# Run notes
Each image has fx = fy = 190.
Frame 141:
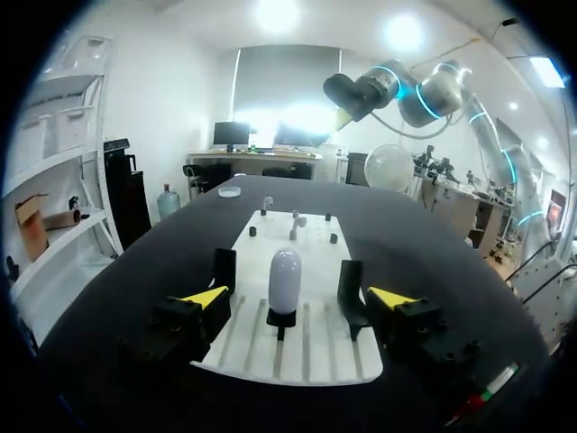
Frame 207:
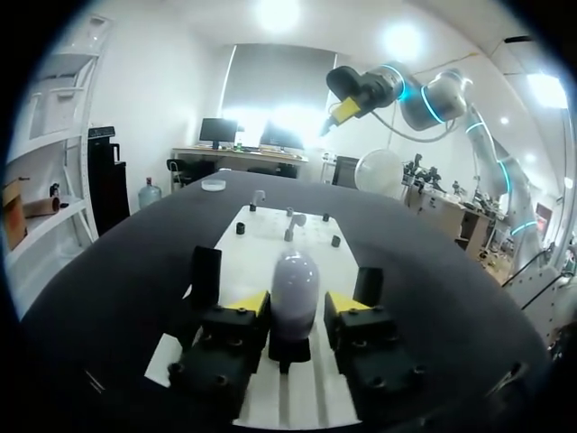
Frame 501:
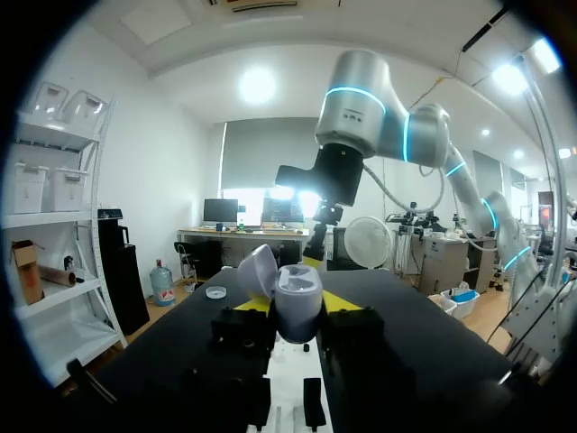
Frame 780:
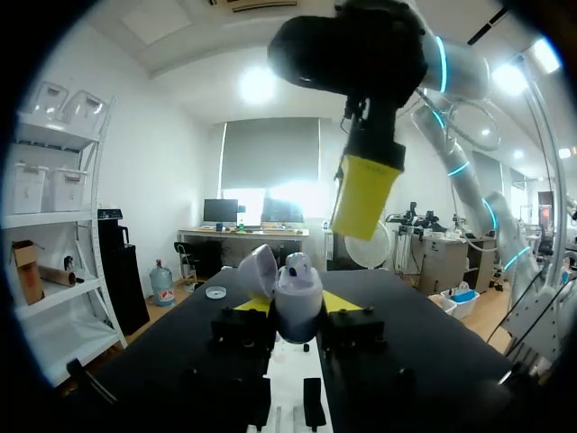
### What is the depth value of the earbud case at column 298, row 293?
about 9 cm

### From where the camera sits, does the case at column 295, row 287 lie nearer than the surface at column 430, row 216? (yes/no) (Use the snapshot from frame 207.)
yes

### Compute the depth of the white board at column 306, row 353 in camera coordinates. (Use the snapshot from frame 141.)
about 12 cm

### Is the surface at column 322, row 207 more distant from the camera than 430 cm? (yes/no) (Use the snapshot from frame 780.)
no

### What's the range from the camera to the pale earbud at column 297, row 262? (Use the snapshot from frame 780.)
about 10 cm

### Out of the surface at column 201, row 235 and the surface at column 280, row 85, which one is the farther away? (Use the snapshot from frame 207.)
the surface at column 280, row 85

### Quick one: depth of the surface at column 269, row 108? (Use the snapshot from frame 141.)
about 235 cm

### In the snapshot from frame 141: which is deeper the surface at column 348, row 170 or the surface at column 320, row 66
the surface at column 320, row 66

